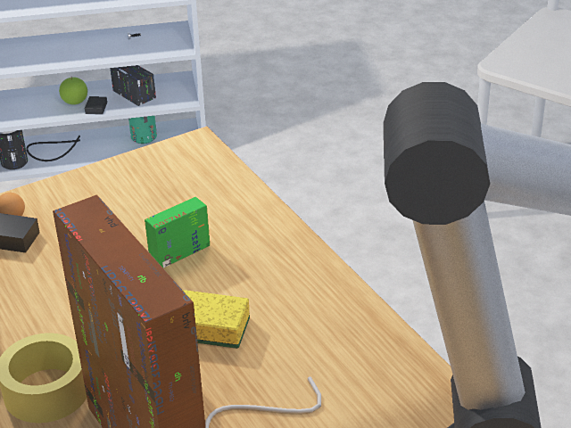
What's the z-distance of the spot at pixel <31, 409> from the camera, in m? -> 1.32 m
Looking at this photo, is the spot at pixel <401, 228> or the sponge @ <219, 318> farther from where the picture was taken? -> the spot at pixel <401, 228>
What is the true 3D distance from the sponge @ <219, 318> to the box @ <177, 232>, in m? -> 0.17 m
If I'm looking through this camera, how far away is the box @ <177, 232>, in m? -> 1.54 m
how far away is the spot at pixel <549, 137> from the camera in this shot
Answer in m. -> 3.35 m
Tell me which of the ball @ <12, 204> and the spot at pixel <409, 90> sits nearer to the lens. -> the spot at pixel <409, 90>
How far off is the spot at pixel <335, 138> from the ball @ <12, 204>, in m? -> 1.85 m
